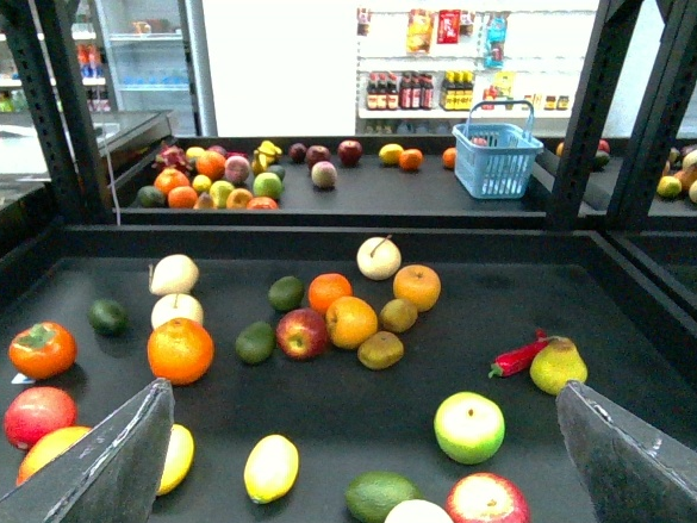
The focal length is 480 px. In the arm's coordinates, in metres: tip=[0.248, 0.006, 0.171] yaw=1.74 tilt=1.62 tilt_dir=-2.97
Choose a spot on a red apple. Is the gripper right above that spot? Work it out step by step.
Red apple: pixel (489, 516)
Where the gripper would land: below the picture
Gap right in the picture ≈ 0.141 m
Gap up in the picture ≈ 0.227 m
Picture right, in the arm's axes = (cos(yaw), sin(yaw)) = (cos(1.74), sin(1.74)) = (-0.168, 0.986)
Picture up, in the arm's axes = (-sin(yaw), cos(yaw)) = (-0.986, -0.168)
Move = gap right × picture right + gap up × picture up = 0.141 × (-0.168, 0.986) + 0.227 × (-0.986, -0.168) = (-0.248, 0.101) m
Target = tip + move = (0.248, 0.006) + (-0.248, 0.101) = (0.000, 0.107) m
Length of the move = √((-0.248)² + 0.101²) = 0.268 m
Lined up (within 0.02 m)? 0.268 ≥ 0.02, so no
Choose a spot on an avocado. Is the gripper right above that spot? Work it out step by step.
Avocado: pixel (381, 496)
Where the gripper would land: below the picture
Gap right in the picture ≈ 0.042 m
Gap up in the picture ≈ 0.266 m
Picture right, in the arm's axes = (cos(yaw), sin(yaw)) = (cos(1.74), sin(1.74)) = (-0.168, 0.986)
Picture up, in the arm's axes = (-sin(yaw), cos(yaw)) = (-0.986, -0.168)
Move = gap right × picture right + gap up × picture up = 0.042 × (-0.168, 0.986) + 0.266 × (-0.986, -0.168) = (-0.269, -0.003) m
Target = tip + move = (0.248, 0.006) + (-0.269, -0.003) = (-0.021, 0.003) m
Length of the move = √((-0.269)² + (-0.003)²) = 0.269 m
Lined up (within 0.02 m)? 0.269 ≥ 0.02, so no
